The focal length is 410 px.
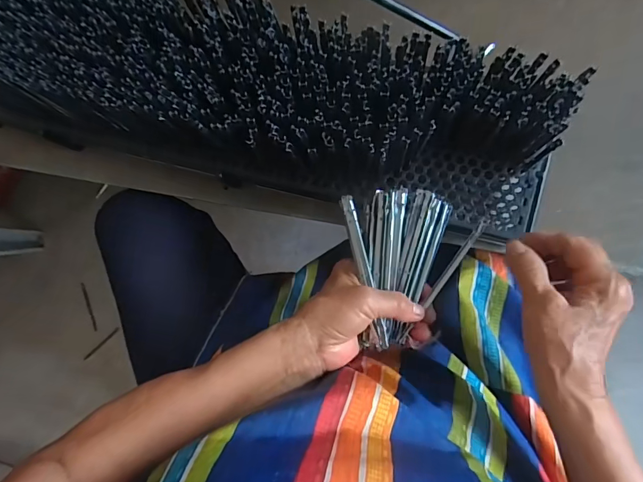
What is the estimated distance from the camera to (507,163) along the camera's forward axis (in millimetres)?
378

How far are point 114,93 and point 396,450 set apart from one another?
353 mm

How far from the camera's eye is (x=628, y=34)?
1.370 feet

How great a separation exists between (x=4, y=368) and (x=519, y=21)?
149.1 cm

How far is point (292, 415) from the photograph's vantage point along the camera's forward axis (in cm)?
28.1

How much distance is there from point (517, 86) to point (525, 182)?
10.7 cm

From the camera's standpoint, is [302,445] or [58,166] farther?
[58,166]

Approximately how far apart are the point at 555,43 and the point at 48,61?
502 millimetres

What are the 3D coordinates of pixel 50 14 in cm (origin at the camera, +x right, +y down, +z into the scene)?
(-23.6, -19.7, 35.1)

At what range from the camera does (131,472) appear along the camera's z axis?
11.42 inches

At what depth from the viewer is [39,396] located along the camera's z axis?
1.156m

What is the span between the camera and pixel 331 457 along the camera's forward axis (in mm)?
240

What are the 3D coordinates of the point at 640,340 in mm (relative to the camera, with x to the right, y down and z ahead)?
(750, 235, 959)

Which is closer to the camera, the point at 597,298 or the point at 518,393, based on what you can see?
the point at 597,298

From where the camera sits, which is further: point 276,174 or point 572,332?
point 276,174

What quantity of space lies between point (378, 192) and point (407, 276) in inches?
3.00

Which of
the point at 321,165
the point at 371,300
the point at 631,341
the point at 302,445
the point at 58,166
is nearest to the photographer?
the point at 302,445

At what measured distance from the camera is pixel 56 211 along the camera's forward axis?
1.103 metres

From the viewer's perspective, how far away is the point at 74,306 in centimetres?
113.5

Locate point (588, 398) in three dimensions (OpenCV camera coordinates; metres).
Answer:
(0.182, 0.107, 0.277)

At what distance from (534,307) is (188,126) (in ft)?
0.997

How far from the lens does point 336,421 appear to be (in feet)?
0.933

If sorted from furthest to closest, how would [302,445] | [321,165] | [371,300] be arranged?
1. [321,165]
2. [371,300]
3. [302,445]
